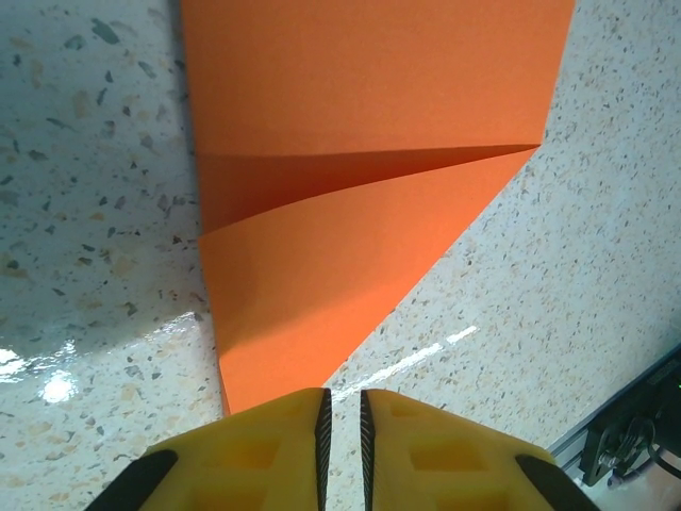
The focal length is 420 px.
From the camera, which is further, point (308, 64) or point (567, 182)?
point (567, 182)

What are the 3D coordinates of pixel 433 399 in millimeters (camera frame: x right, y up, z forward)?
(42, -66, 187)

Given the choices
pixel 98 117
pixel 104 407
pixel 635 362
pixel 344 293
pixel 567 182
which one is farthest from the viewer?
pixel 635 362

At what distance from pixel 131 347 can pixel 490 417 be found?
0.189 m

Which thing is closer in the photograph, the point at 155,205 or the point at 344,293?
the point at 155,205

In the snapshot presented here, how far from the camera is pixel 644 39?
18.1cm

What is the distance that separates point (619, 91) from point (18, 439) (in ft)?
0.820

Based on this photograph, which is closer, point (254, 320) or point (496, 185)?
point (254, 320)

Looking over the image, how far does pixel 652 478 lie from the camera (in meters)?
0.471

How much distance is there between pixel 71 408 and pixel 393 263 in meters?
0.098

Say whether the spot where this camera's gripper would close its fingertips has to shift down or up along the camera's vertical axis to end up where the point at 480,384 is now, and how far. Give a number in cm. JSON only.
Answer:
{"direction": "down", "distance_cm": 3.0}

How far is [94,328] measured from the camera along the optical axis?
0.324ft

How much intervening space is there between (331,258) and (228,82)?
54 mm

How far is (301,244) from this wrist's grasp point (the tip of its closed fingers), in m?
0.045

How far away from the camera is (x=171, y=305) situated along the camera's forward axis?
0.352 ft

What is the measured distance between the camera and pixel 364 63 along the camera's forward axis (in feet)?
0.356

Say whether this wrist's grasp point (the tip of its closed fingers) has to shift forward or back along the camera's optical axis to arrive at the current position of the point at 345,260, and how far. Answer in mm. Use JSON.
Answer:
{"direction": "forward", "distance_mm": 32}

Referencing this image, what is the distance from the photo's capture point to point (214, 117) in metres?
0.095

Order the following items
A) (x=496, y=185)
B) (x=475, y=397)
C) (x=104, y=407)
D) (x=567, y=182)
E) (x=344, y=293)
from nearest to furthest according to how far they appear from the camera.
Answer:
(x=104, y=407)
(x=344, y=293)
(x=496, y=185)
(x=567, y=182)
(x=475, y=397)

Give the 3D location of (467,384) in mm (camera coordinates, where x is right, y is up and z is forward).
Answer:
(61, -62, 198)

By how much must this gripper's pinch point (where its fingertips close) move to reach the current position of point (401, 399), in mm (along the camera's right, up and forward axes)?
(11, 6, -12)

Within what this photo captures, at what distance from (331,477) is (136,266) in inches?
4.67

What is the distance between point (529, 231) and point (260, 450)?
0.508 ft

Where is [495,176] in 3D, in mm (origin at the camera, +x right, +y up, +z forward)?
(57, 29, 151)

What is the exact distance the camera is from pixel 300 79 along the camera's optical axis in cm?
10.1

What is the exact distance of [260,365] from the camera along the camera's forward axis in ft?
0.405

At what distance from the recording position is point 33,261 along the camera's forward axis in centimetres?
8.8
